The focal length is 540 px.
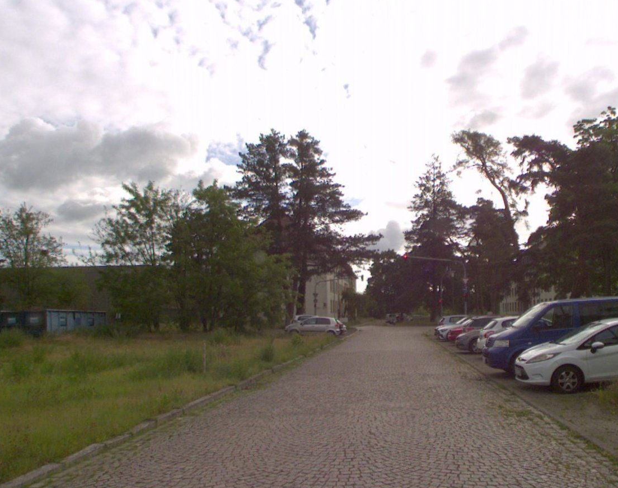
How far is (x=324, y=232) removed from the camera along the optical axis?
61.9m

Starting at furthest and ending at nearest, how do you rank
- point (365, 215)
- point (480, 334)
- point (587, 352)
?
point (365, 215) > point (480, 334) > point (587, 352)

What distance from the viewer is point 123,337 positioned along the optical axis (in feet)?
94.7

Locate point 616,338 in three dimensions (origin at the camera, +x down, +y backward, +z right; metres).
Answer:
(2.08, -11.44, 7.04)

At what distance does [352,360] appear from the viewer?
18502 millimetres

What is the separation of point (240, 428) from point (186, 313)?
1128 inches

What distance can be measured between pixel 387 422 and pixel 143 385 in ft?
20.5

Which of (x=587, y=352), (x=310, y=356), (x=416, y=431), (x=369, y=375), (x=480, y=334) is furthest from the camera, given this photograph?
(x=310, y=356)

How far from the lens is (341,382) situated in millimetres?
12301

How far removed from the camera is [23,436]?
6.89 m

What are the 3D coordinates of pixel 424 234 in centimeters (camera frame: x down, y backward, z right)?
(-126, -7733, 1690)

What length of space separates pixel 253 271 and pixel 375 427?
30464mm

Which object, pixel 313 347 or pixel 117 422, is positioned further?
pixel 313 347

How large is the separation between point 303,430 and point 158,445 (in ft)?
6.04

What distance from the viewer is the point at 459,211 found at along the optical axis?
76.4m

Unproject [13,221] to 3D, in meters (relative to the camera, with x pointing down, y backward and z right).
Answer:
(-2.09, -70.57, -34.22)

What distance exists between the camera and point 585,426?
276 inches

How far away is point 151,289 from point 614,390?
31.3 metres

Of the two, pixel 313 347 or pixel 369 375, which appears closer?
pixel 369 375

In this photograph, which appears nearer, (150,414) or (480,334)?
(150,414)

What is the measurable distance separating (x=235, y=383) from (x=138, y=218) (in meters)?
26.1

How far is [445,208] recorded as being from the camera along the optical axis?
250 feet

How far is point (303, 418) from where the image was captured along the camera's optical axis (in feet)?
26.4
